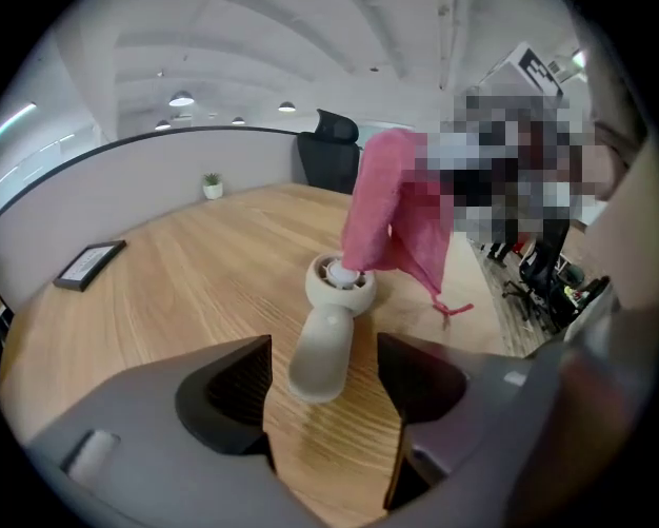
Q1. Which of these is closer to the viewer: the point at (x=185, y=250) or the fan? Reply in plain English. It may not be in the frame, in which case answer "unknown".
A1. The fan, I think.

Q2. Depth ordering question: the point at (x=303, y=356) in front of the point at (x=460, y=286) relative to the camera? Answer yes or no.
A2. yes

